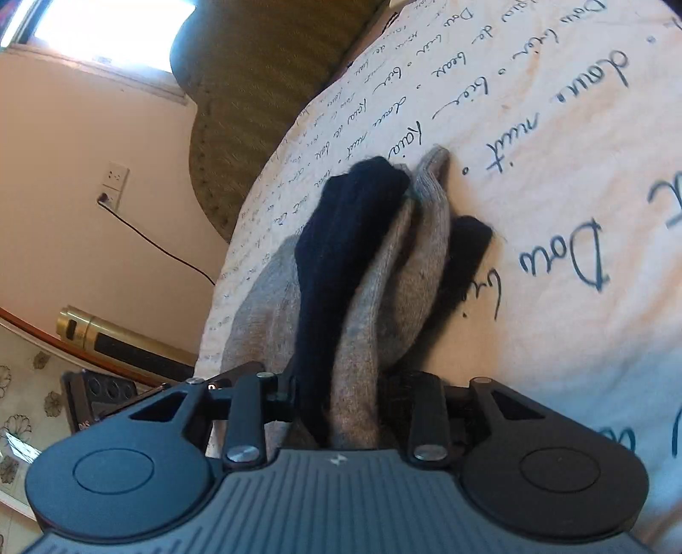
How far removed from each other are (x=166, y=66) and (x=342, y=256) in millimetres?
1180

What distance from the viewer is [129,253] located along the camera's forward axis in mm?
926

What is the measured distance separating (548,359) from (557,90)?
12.1 centimetres

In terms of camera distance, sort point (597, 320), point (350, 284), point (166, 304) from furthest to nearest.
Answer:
point (166, 304), point (350, 284), point (597, 320)

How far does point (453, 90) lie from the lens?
0.589 feet

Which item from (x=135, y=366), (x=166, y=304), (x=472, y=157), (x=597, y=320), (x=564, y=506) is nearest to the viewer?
(x=564, y=506)

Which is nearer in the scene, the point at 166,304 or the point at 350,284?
the point at 350,284

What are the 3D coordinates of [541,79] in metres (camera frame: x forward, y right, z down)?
(0.111, 0.102, -0.104)

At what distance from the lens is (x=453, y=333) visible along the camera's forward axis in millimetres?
120

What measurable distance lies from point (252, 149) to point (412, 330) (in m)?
0.980

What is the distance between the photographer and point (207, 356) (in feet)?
1.861

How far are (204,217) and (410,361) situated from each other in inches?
39.97

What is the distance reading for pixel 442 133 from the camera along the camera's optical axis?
0.574ft

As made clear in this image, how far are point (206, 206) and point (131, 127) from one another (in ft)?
1.357

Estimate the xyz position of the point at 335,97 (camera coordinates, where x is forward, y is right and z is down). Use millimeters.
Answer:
(452, -5, -305)

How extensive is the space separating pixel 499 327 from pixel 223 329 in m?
0.496

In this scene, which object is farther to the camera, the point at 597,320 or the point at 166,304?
the point at 166,304

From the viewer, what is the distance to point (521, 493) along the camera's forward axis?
42 mm

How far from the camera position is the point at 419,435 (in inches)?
2.50

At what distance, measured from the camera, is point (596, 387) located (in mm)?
64

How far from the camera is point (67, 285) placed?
0.870 m

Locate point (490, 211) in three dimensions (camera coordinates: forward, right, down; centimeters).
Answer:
(12.3, 6.5, -3.2)

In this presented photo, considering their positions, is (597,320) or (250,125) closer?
(597,320)
